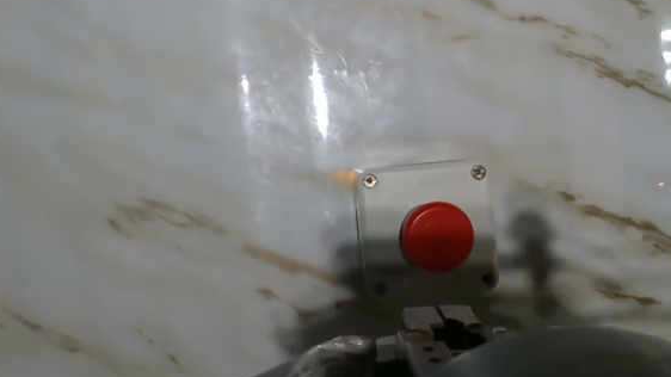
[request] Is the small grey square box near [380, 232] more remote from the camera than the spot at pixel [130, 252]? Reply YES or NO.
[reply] NO.
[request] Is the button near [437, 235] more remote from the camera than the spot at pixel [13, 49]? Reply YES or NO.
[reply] NO.
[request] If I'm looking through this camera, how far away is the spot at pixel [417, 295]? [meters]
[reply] 0.290 meters.
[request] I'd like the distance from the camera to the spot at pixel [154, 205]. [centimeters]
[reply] 35.5 centimeters.
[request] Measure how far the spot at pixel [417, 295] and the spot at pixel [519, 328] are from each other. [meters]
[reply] 0.113 meters.
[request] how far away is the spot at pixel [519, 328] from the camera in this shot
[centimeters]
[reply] 36.0 centimeters.
